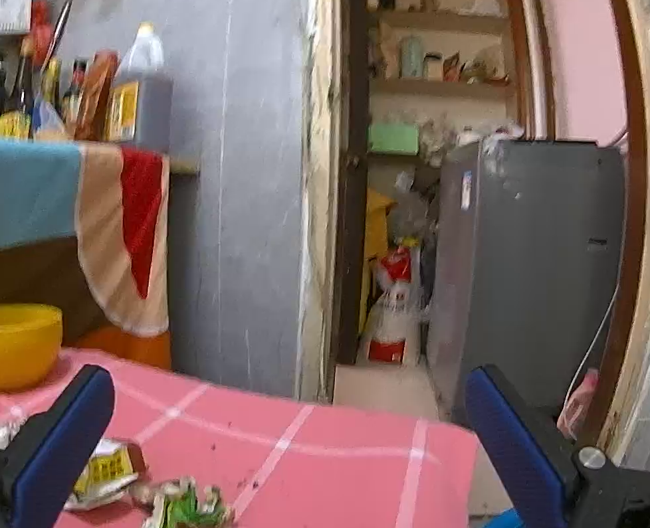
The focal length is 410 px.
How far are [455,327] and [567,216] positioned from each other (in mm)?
464

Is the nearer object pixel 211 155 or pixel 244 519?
pixel 244 519

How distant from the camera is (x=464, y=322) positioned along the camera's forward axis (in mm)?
1085

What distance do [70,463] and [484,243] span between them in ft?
3.489

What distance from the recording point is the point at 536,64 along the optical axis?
1601 millimetres

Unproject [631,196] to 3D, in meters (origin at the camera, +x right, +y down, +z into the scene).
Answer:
(0.683, -0.142, 0.707)

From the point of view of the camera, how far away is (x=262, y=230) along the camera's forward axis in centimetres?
73.5

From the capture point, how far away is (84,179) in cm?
42.9

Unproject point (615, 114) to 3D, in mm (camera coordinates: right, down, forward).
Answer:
(928, -453, 978)

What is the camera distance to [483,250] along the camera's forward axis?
1.021 m

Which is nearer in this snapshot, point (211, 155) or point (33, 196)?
point (33, 196)

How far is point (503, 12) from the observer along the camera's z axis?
65.13 inches

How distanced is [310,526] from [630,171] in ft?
3.026

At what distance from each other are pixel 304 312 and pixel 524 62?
1.709 m

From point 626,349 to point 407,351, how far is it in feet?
3.284

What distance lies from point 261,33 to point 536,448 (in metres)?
0.782

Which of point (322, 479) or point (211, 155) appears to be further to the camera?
point (211, 155)

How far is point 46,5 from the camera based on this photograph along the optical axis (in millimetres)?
684

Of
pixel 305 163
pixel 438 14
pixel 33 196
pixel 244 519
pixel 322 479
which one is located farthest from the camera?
pixel 438 14

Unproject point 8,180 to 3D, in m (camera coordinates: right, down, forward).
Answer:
(-0.316, -0.084, 0.314)

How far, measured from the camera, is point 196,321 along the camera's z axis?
30.82 inches

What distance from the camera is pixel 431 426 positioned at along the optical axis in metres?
0.319

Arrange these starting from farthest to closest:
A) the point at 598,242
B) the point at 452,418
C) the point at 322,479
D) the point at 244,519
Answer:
the point at 452,418 > the point at 598,242 > the point at 322,479 > the point at 244,519
